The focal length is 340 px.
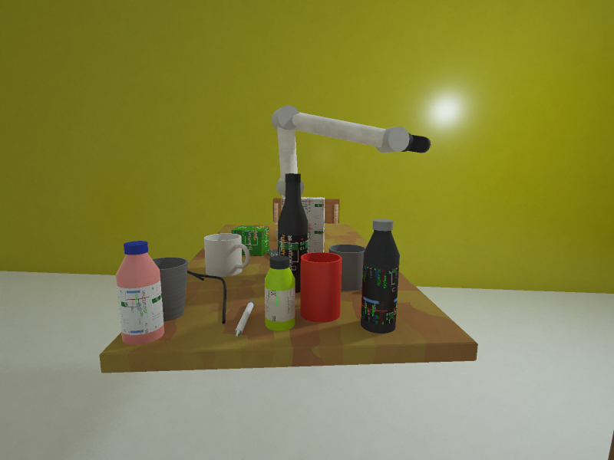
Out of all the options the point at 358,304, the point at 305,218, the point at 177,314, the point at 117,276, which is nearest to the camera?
the point at 117,276

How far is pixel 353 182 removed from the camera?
2943 millimetres

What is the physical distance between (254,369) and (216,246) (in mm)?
1256

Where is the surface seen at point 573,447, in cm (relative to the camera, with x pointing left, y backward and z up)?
(-102.2, -131.6, -83.4)

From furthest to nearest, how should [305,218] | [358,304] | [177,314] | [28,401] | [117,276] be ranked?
[28,401] > [305,218] > [358,304] > [177,314] > [117,276]

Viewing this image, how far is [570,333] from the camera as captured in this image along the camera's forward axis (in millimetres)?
2222

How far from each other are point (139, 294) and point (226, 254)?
30.2cm

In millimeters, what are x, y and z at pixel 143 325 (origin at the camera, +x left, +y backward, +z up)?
(226, -475, -132)

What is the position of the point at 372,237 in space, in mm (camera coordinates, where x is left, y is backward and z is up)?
(-97, -510, -11)

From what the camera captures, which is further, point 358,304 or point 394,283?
point 358,304

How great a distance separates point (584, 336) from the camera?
2183mm

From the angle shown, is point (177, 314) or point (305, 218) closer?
point (177, 314)

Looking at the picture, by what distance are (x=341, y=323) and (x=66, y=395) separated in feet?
5.533

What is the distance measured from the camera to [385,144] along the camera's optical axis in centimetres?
100.7

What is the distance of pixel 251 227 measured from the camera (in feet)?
3.229

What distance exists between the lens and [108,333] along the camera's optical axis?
217.7 cm

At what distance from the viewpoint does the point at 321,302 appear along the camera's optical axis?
0.543m

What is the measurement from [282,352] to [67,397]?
5.400ft

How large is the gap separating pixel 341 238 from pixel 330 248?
48.7cm

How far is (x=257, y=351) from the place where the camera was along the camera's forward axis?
0.470 meters

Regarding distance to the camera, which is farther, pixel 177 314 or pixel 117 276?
pixel 177 314

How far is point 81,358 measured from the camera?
189.2 centimetres

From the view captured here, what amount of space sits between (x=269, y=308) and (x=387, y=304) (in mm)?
175
